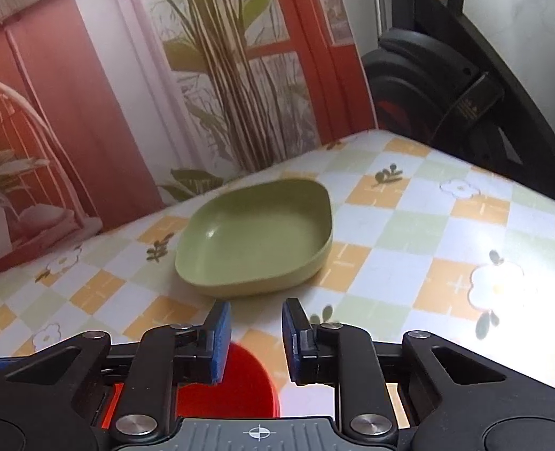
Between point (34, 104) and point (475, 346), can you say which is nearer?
point (475, 346)

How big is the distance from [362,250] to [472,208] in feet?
0.396

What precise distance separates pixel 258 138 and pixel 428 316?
460mm

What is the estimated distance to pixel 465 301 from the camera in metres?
0.278

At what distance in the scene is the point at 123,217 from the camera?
657mm

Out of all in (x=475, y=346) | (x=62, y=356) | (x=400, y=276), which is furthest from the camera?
(x=400, y=276)

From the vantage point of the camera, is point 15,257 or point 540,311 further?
point 15,257

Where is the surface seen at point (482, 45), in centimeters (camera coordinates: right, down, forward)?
(32.2, -27.3, 51.4)

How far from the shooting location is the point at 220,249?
0.409 metres

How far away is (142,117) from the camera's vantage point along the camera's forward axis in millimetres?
584

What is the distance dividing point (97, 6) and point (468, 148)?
62.4 centimetres

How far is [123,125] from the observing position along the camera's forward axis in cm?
57.9

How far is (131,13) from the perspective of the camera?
49.5cm

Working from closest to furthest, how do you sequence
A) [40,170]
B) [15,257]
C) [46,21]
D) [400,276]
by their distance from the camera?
[400,276] → [46,21] → [40,170] → [15,257]

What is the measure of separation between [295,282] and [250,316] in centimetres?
4.8

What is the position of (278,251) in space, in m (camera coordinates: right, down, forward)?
(0.001, 0.025, 0.384)

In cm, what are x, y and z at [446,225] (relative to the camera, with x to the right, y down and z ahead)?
(15.8, 0.1, 35.0)

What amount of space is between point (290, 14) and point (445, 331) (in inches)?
20.46

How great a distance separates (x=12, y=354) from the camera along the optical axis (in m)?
0.358

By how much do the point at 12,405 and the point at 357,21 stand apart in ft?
3.571

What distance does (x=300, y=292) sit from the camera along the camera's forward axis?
33.7 centimetres

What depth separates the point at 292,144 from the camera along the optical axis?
0.679 metres

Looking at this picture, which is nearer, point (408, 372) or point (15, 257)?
point (408, 372)
